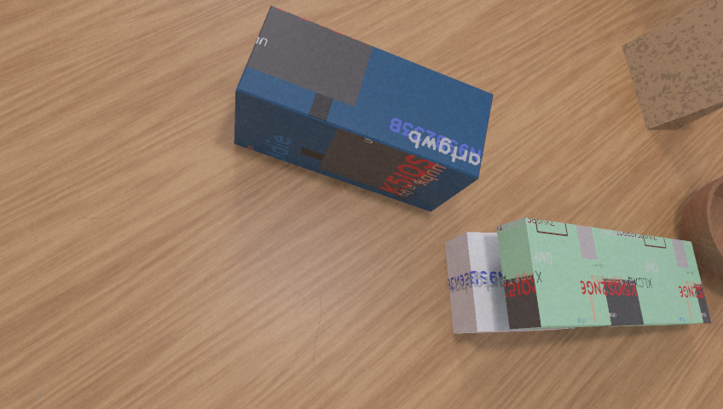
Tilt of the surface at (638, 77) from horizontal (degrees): 66
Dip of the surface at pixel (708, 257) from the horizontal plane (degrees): 81
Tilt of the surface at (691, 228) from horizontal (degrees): 75
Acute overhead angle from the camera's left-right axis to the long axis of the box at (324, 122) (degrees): 15
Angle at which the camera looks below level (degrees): 67
